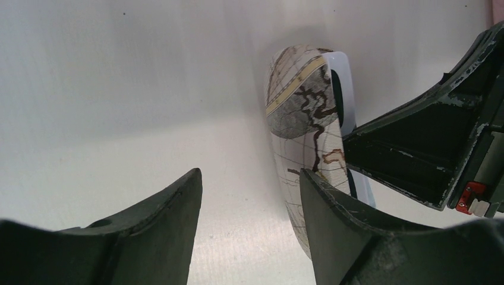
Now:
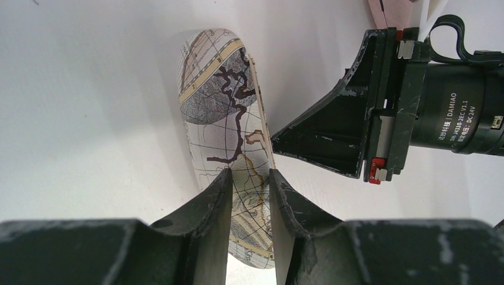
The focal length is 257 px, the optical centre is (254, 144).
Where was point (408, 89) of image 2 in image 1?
moved
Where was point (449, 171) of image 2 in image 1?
out of view
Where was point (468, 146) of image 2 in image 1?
moved
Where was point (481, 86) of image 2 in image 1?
moved
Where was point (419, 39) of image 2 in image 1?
moved
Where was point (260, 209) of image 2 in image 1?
hidden
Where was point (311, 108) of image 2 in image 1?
moved
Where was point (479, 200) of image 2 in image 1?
out of view
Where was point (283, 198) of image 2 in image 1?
on the gripper
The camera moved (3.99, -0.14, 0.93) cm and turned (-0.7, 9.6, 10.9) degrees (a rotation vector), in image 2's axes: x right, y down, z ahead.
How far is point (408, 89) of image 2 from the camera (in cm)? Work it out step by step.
Match in image 1: it moved, so can't triangulate
Estimated depth ≈ 14.4 cm
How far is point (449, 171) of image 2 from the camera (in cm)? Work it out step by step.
Match in image 1: out of view, so can't triangulate
Estimated depth ≈ 35.9 cm
